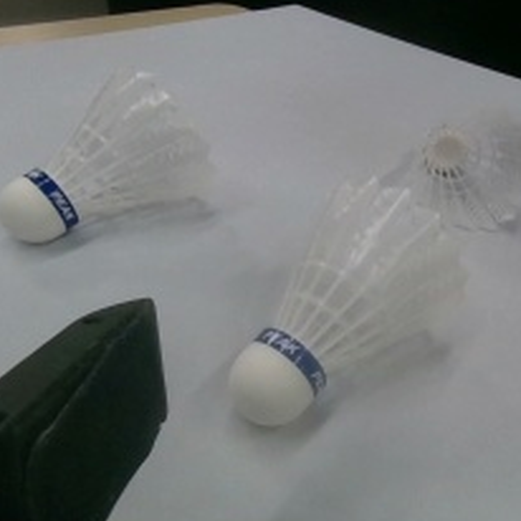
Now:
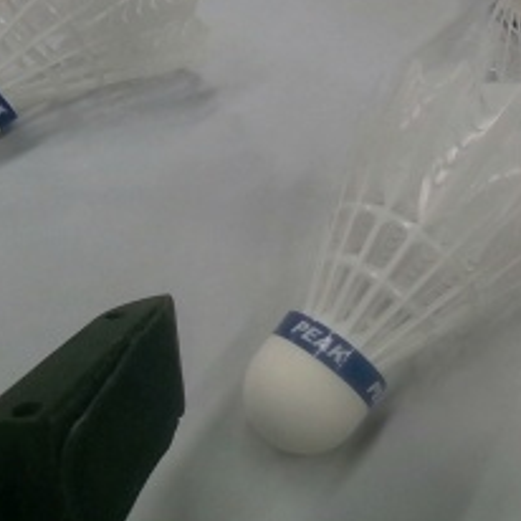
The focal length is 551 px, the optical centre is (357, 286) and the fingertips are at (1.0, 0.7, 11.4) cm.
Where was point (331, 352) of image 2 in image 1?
[289, 348]
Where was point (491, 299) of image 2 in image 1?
[400, 324]
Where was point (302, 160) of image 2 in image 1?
[275, 255]
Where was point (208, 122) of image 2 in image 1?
[210, 230]
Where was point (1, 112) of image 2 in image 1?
[70, 217]
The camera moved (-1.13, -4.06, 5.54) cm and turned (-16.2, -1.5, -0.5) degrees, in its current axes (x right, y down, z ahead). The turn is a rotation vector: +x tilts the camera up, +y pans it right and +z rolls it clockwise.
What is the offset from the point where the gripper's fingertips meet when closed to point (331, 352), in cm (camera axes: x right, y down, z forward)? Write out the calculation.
In image 1: (289, 348)
Lens distortion: small
Corrected for the turn = (289, 348) rotated by (16.2, 1.5, 0.5) degrees = (303, 191)
Disparity in y = 191 - 352 = -161 px
Pixels from centre = 191 - 286 = -95 px
Depth = (focal length * move down - pixels from centre * move ahead) / disparity = (551 * (-4.06) - (-95) * 5.54) / (-161) = (-2237.06 - (-526.3)) / (-161) = -1710.76 / (-161) = 10.6 cm
Right of the camera = (x - centre x) * depth / focal length = (331 - 357) * 10.6 / 551 = -0.5 cm
Down from the camera = (y - centre y) * depth / focal length = (352 - 286) * 10.6 / 551 = 1.3 cm
Offset = (right, down, depth) - fingertips = (-0.5, 1.3, 10.6) - (1.0, 0.7, 11.4) = (-1.5, 0.6, -0.8) cm
Between the fingers? yes
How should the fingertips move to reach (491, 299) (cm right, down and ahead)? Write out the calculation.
In image 1: (400, 324)
Lens distortion: small
Corrected for the turn = (400, 324) rotated by (16.2, 1.5, 0.5) degrees = (416, 167)
Disparity in y = 167 - 299 = -132 px
Pixels from centre = 167 - 286 = -119 px
Depth = (focal length * move down - pixels from centre * move ahead) / disparity = (551 * (-4.06) - (-119) * 5.54) / (-132) = (-2237.06 - (-659.26)) / (-132) = -1577.8 / (-132) = 12.0 cm
Right of the camera = (x - centre x) * depth / focal length = (491 - 357) * 12.0 / 551 = 2.9 cm
Down from the camera = (y - centre y) * depth / focal length = (299 - 286) * 12.0 / 551 = 0.3 cm
Offset = (right, down, depth) - fingertips = (2.9, 0.3, 12.0) - (1.0, 0.7, 11.4) = (1.9, -0.4, 0.6) cm
Between the fingers? maybe
